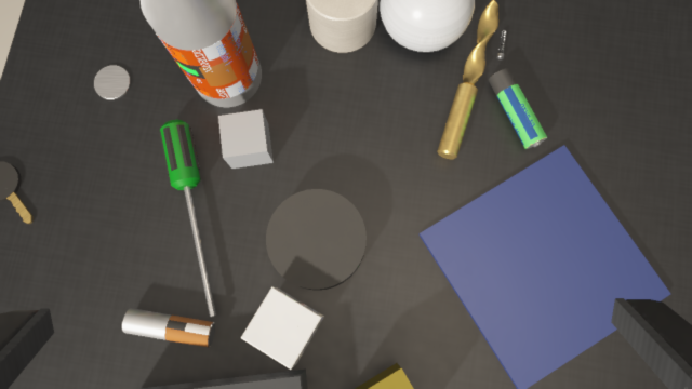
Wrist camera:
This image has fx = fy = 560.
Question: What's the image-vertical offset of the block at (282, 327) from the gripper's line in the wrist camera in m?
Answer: down by 0.112 m

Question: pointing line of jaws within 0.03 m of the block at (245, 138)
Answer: no

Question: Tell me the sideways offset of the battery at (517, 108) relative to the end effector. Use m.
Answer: right by 0.112 m

